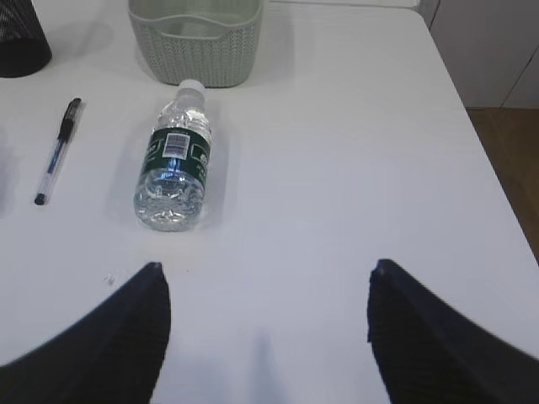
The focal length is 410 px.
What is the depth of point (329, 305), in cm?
35.4
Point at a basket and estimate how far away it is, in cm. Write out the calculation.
Position in the image: (203, 41)
Opposite edges: (138, 43), (257, 43)
Size in pixels = 257 - 138 = 119 px
True size: about 13.7 cm
Depth = focal length * true size / size in pixels = 410 * 13.7 / 119 = 47.2 cm
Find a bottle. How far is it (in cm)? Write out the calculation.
Position in the image: (169, 195)
Opposite edges: (147, 147), (207, 163)
Size in pixels = sqrt((207 - 147)^2 + (163 - 147)^2) = 62 px
True size: about 5.7 cm
Depth = focal length * true size / size in pixels = 410 * 5.7 / 62 = 37.7 cm
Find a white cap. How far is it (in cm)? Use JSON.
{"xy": [189, 83], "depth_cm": 46.1}
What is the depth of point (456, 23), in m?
1.27
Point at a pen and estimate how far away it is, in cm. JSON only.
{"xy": [68, 122], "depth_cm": 46.5}
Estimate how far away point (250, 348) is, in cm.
32.8
